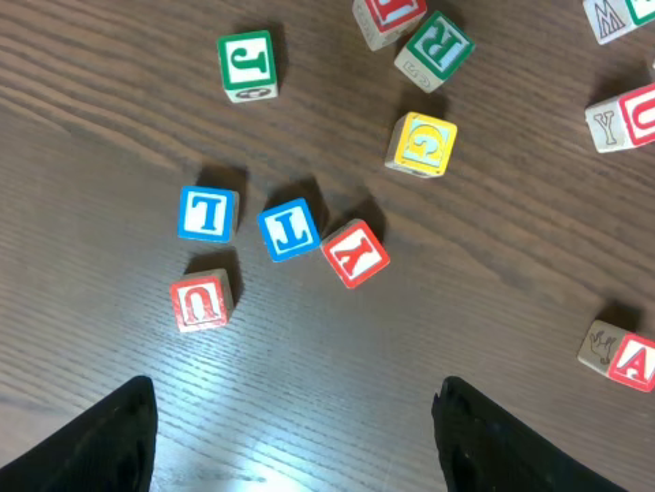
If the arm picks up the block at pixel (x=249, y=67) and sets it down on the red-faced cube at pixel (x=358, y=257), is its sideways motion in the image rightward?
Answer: yes
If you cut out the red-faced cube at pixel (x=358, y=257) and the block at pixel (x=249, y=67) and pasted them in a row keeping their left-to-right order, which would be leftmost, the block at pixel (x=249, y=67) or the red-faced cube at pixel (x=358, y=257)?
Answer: the block
